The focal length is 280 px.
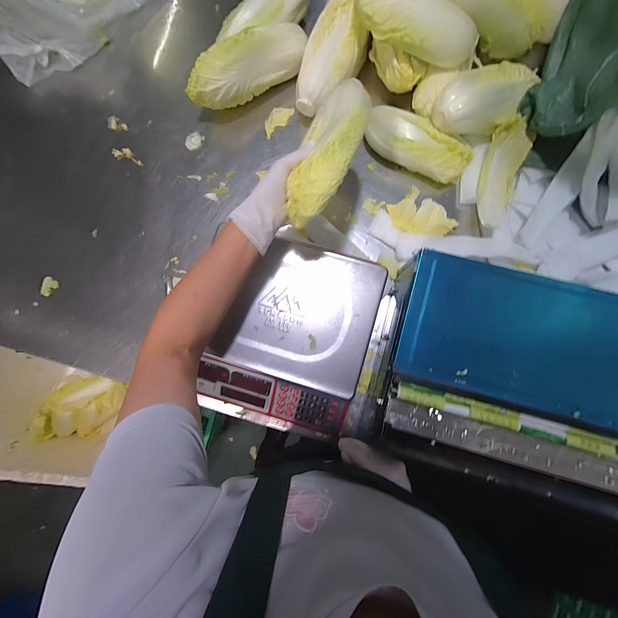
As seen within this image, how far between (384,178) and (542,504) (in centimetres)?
62.8

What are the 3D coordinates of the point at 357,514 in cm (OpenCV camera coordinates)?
(4.4, 18.8, 25.4)

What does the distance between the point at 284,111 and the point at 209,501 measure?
679 mm

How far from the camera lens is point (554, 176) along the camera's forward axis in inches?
19.30

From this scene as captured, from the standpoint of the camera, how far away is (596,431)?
1.172 ft

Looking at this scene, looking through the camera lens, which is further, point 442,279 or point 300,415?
point 300,415

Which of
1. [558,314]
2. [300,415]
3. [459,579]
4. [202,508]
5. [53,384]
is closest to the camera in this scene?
[202,508]

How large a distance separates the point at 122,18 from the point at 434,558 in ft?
3.561

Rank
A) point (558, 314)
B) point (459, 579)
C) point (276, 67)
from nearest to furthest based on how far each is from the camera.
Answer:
point (459, 579)
point (558, 314)
point (276, 67)

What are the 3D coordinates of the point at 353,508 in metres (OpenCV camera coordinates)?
(0.041, 0.186, 0.260)

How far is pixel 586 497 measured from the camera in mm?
417

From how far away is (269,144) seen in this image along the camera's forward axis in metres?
0.595

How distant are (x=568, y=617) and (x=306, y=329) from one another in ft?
2.884

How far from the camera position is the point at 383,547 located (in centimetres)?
22.6

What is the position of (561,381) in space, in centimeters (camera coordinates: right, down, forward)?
(33.4, 9.6, 36.8)

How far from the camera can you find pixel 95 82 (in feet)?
2.198

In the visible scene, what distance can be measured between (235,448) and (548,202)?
53.85 inches

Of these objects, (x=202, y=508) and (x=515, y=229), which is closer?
(x=202, y=508)

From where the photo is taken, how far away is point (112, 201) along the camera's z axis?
1.985ft

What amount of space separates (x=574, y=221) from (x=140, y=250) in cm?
85.5

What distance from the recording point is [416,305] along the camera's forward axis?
1.280 ft

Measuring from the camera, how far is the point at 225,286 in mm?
361
